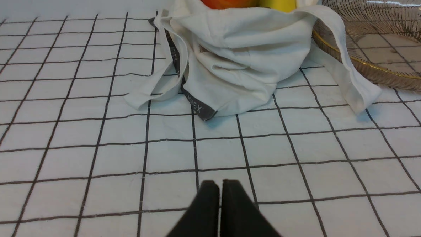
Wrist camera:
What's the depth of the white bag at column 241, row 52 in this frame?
363 millimeters from the camera.
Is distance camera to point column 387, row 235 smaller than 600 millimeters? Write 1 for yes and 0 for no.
1
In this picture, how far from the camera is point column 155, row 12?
Its depth is about 534 millimeters.
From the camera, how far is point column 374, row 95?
Its depth is about 309 millimeters.
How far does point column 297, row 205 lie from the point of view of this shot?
I'd say 264 millimeters.
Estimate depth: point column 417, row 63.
419 millimeters or so.
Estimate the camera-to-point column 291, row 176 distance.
Somewhere near 286 millimeters.
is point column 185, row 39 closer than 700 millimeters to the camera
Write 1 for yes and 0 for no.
1
